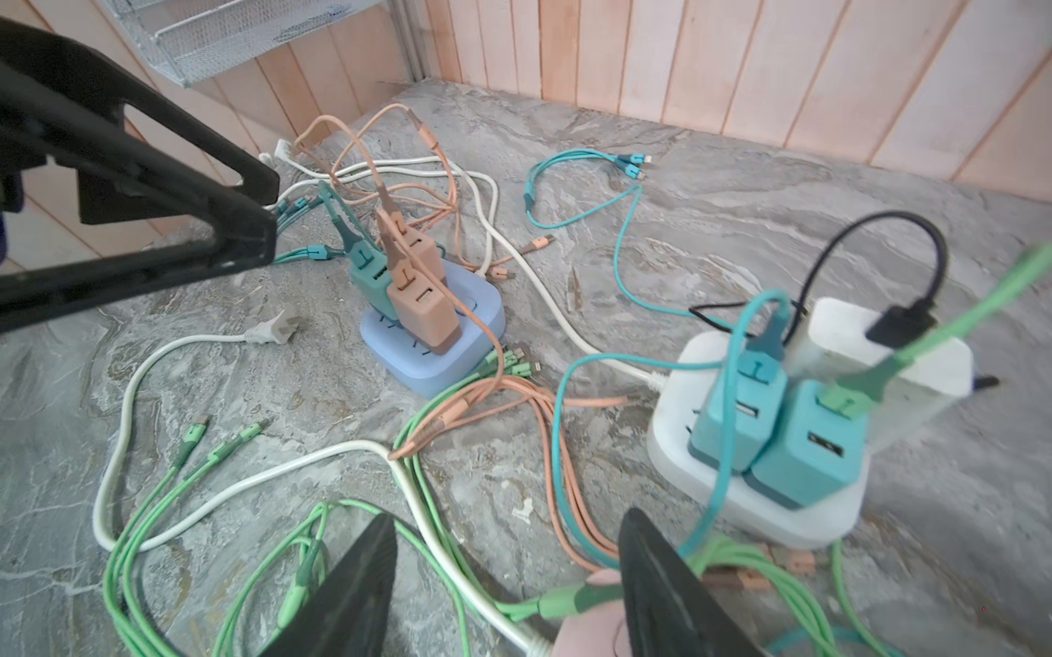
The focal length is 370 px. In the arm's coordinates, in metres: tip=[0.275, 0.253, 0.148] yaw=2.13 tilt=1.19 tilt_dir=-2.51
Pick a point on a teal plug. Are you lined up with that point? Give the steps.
Teal plug: pixel (808, 464)
Going straight down, the gripper lands at: (541, 597)
Gap right in the picture ≈ 0.116 m
Gap up in the picture ≈ 0.031 m
Picture right, in the arm's axes = (cos(yaw), sin(yaw)) = (cos(2.13), sin(2.13)) = (-0.531, 0.848)
Picture up, in the arm's axes = (-sin(yaw), cos(yaw)) = (-0.848, -0.531)
Move = gap right · picture right + gap up · picture up = 0.116 · (-0.531, 0.848) + 0.031 · (-0.848, -0.531) = (-0.088, 0.082) m
Target = tip + move = (0.275, 0.253) + (-0.088, 0.082) = (0.187, 0.335) m
Length of the move = √((-0.088)² + 0.082²) = 0.120 m
Lined up (within 0.02 m)? 0.120 ≥ 0.02, so no
